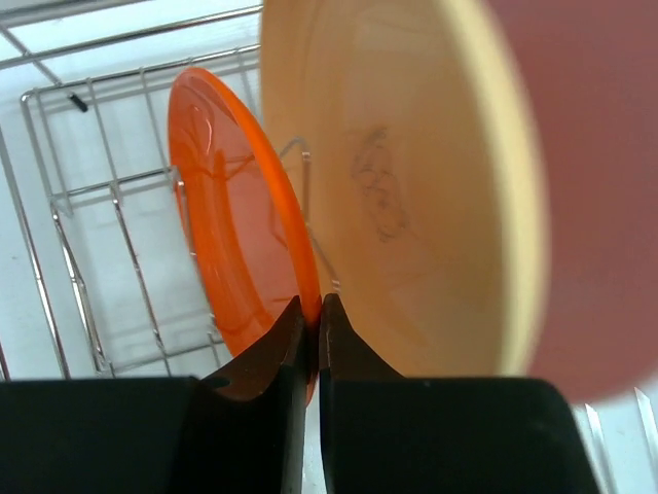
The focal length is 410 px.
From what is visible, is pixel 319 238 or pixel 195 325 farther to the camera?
pixel 195 325

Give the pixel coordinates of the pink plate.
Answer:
(596, 196)

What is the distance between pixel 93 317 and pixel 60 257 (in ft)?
0.148

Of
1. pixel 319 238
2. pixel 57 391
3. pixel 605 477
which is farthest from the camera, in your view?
pixel 605 477

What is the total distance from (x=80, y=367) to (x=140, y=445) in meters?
0.288

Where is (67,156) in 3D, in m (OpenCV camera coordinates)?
(-0.175, -0.062, 0.267)

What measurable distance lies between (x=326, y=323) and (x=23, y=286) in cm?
25.3

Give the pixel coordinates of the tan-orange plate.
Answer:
[401, 196]

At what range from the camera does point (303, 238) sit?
12.1 cm

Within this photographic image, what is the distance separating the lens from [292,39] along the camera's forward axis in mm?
178

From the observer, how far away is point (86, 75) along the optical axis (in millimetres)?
269

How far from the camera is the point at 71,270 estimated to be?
267mm

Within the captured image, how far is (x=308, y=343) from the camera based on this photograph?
4.17 inches

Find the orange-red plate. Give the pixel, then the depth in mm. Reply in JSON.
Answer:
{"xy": [234, 247], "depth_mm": 203}

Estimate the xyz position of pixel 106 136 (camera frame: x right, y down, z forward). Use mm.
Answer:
(-151, -76, 271)

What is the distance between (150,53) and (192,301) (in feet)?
0.561

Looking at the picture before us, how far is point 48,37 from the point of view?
0.265 m

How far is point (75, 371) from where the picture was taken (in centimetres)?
26.7

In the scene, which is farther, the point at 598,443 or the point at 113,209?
the point at 598,443

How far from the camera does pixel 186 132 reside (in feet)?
0.651
